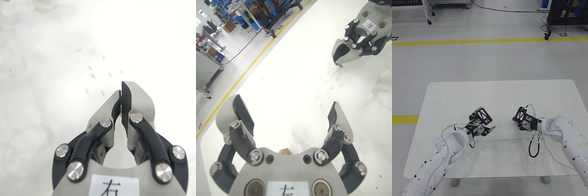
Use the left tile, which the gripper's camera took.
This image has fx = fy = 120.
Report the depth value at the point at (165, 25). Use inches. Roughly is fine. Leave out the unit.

7

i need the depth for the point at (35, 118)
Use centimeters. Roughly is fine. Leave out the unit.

18

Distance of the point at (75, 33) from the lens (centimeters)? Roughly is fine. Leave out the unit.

20

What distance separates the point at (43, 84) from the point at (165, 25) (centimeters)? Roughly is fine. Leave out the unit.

23

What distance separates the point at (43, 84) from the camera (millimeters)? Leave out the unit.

185

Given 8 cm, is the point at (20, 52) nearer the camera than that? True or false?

false

